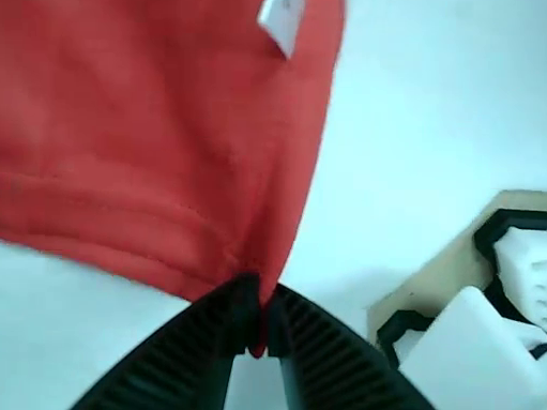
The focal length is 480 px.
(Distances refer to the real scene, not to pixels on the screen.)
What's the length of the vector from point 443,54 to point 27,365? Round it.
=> 18 cm.
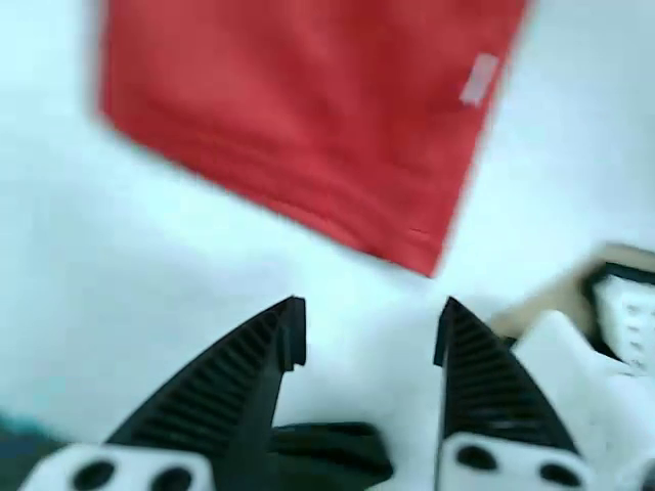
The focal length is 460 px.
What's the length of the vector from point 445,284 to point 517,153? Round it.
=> 6 cm.
